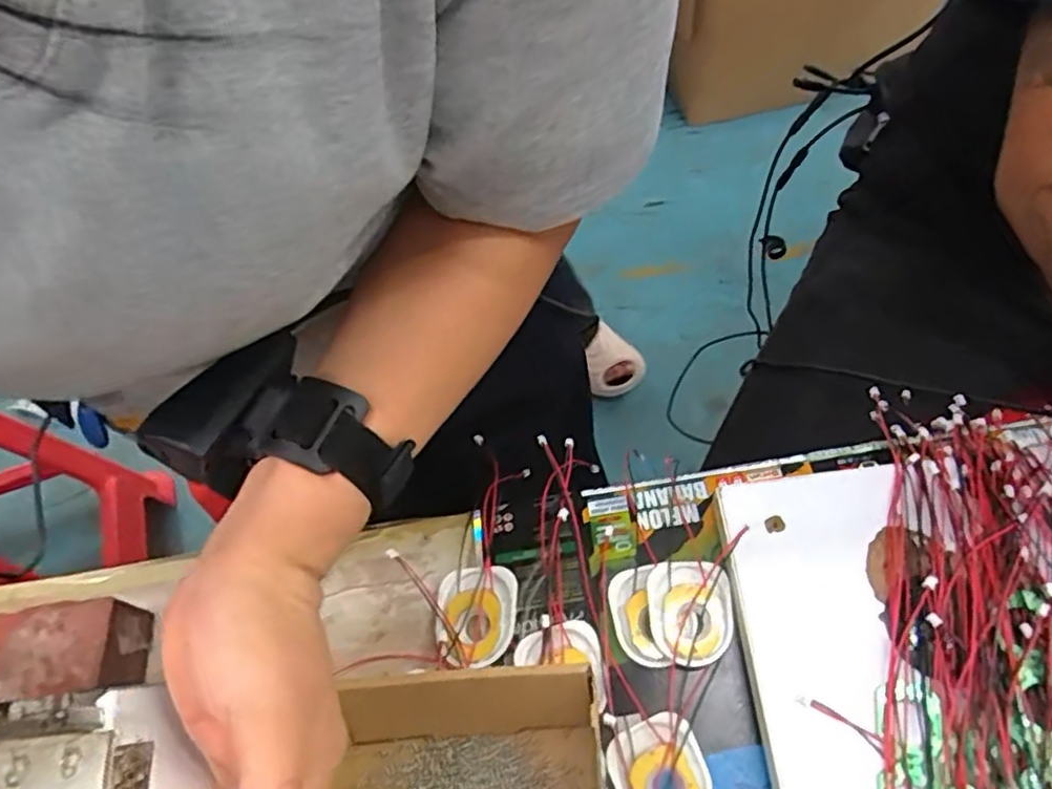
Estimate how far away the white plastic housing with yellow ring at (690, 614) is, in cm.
39.4
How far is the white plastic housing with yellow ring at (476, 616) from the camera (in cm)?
40.0
